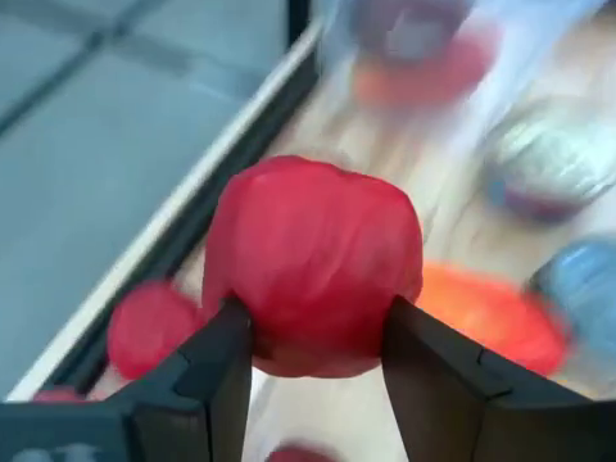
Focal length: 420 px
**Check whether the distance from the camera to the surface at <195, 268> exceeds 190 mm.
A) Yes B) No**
A)

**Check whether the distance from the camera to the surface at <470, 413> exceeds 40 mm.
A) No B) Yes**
B)

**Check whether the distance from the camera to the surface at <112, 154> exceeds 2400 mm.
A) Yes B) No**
B)

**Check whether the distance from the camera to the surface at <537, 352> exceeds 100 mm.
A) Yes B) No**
A)

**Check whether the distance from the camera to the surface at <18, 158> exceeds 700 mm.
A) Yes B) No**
A)

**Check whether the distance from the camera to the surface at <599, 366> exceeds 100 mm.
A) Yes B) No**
A)

